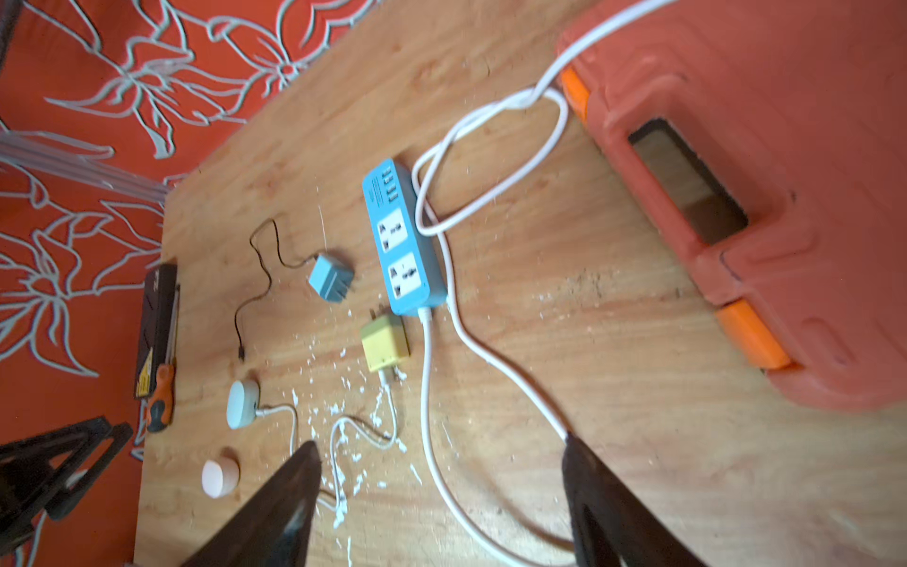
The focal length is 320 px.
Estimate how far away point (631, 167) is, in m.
0.216
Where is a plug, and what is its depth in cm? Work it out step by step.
Pixel: (385, 344)
Edges: (362, 344), (407, 333)
Apparent size = sqrt((407 - 362)^2 + (344 - 333)^2) = 46 px
Actual size ≈ 5.0 cm
Depth = focal length * actual size / apparent size = 320 * 5.0 / 46 = 34.8 cm
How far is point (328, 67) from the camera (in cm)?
50.1
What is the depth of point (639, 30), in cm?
21.1
